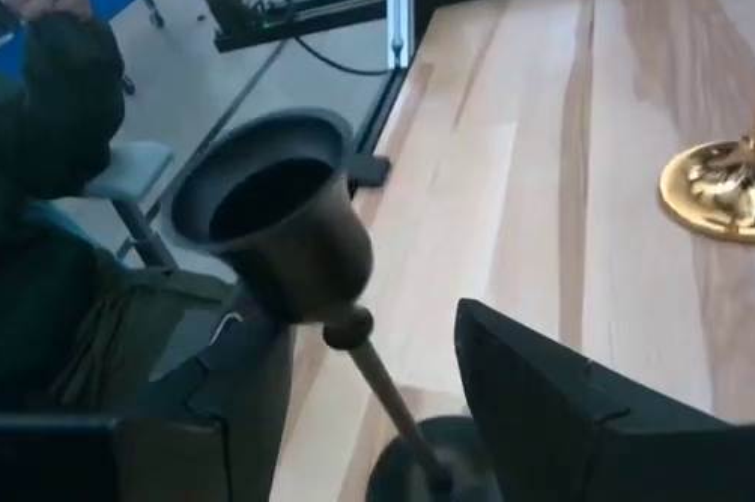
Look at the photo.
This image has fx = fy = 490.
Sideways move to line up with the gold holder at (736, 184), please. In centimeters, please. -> It's 17.1 centimeters right.
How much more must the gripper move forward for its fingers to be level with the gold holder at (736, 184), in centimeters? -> Around 11.8 centimeters forward.
